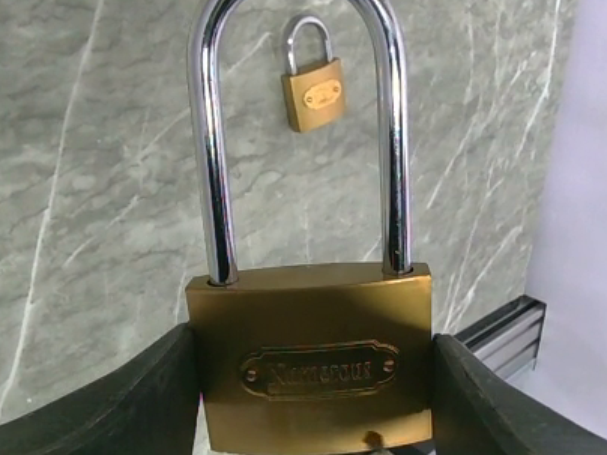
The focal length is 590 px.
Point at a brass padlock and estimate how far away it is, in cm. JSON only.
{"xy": [314, 352], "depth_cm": 13.5}
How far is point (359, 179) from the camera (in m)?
0.385
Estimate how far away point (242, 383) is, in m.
0.138
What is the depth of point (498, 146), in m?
0.495
